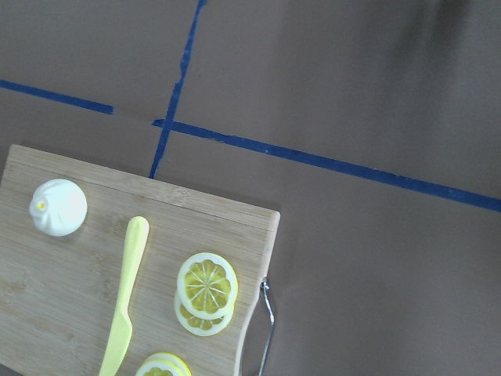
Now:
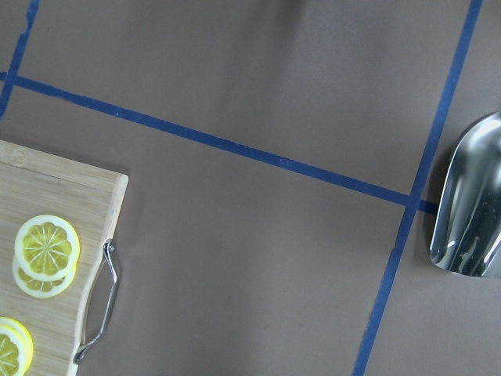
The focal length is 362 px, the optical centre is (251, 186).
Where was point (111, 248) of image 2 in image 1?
[267, 287]
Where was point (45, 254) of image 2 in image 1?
[206, 292]
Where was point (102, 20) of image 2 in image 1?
[250, 62]
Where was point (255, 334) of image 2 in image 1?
out of view
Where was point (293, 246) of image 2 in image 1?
[471, 289]
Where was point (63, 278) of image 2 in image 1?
[222, 317]
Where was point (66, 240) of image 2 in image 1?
[225, 278]
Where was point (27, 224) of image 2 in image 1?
[189, 262]
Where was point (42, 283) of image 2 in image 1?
[202, 320]
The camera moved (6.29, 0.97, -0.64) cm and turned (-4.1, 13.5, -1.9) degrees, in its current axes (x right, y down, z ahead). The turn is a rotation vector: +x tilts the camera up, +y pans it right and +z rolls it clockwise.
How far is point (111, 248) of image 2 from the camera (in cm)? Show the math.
Same point in image 1: (267, 287)
Lens distortion: small
With the camera's turn undone = (267, 287) rotated by (4.1, -13.5, 1.9) degrees = (178, 260)
Disparity in x = 178 - 111 = 67 px
Pixels from centre = 178 - 251 = -73 px
Depth = (focal length · move right - pixels from centre · move ahead) / disparity = (362 · 6.29 - (-73) · (-0.64)) / 67 = (2276.98 - 46.72) / 67 = 2230.26 / 67 = 33.3 cm
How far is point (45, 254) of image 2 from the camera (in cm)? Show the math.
Same point in image 1: (206, 292)
Lens distortion: small
With the camera's turn undone = (206, 292) rotated by (4.1, -13.5, 1.9) degrees = (113, 267)
Disparity in x = 113 - 45 = 68 px
Pixels from centre = 113 - 251 = -138 px
Depth = (focal length · move right - pixels from centre · move ahead) / disparity = (362 · 6.29 - (-138) · (-0.64)) / 68 = (2276.98 - 88.32) / 68 = 2188.66 / 68 = 32.2 cm
